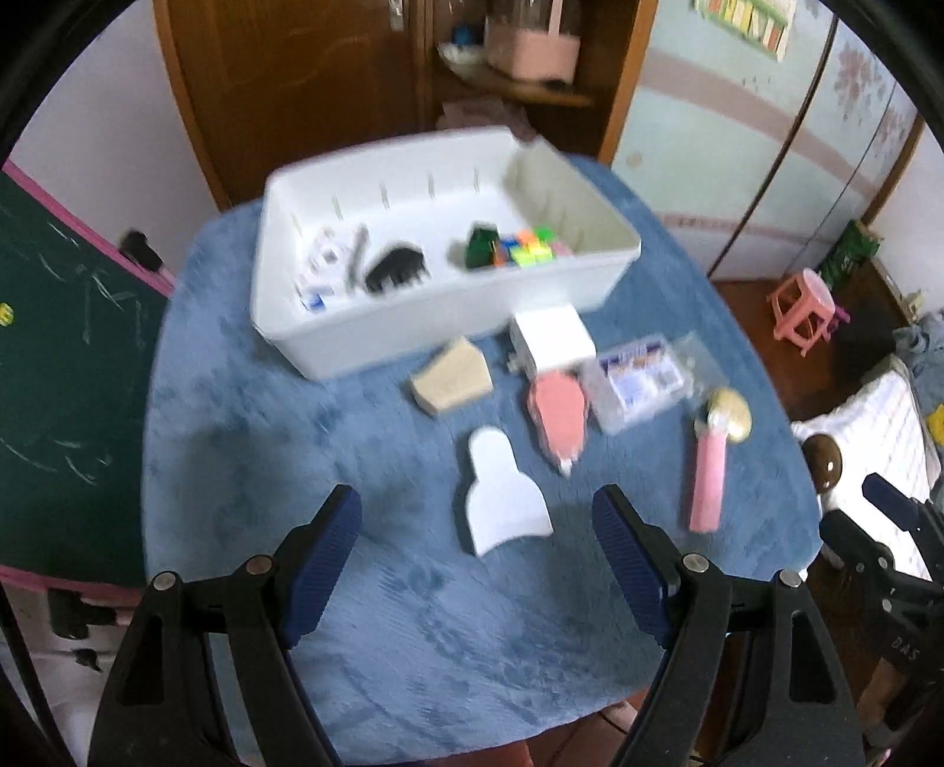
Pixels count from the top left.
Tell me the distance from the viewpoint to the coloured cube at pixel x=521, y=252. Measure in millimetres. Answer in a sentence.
The distance from the camera to the coloured cube at pixel x=521, y=252 is 285 millimetres.

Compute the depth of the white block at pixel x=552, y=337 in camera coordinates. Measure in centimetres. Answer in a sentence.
The distance from the camera to the white block at pixel x=552, y=337 is 28 centimetres.

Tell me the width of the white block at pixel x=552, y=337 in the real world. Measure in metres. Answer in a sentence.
Width-wise, the white block at pixel x=552, y=337 comes in at 0.06 metres.

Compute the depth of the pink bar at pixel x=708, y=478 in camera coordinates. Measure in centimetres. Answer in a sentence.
From the lens, the pink bar at pixel x=708, y=478 is about 24 centimetres away.

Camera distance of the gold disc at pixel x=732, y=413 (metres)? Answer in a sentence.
Along the camera's viewing axis, the gold disc at pixel x=732, y=413 is 0.27 metres out.

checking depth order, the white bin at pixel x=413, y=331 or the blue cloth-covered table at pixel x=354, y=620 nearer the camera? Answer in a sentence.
The nearer to the camera, of the white bin at pixel x=413, y=331 and the blue cloth-covered table at pixel x=354, y=620, is the blue cloth-covered table.

